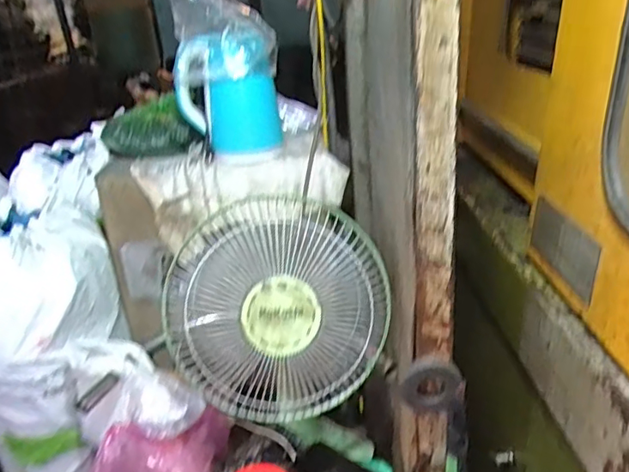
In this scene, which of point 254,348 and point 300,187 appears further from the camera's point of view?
point 300,187

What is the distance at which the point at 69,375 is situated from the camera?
3.653ft

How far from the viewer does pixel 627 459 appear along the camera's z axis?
561 millimetres

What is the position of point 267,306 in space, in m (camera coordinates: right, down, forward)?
(-0.068, 0.103, 0.772)

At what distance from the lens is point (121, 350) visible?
1023 mm

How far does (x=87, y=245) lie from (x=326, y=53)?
26.14 inches

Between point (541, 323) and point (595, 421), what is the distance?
0.538 feet

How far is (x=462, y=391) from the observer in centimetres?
59.3

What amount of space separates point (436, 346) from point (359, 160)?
674mm

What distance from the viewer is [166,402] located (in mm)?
921

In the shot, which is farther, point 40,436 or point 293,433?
point 40,436

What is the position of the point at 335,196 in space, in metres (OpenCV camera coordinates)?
(0.045, -0.081, 1.110)

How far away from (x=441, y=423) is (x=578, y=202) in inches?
12.92

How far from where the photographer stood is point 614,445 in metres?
0.58

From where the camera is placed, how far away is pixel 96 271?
1158 millimetres

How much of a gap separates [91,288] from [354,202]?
60.6 cm

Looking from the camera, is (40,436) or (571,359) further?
(40,436)

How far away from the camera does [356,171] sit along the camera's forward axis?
3.947 feet

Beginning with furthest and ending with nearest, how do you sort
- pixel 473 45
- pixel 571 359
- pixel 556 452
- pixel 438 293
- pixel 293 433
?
1. pixel 473 45
2. pixel 293 433
3. pixel 556 452
4. pixel 571 359
5. pixel 438 293

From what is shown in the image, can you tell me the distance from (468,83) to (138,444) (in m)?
1.08

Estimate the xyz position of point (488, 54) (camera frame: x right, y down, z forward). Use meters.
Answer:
(0.410, -0.427, 1.255)

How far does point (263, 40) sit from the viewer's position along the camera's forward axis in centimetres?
104.5

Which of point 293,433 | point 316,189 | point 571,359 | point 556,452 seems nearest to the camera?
point 571,359
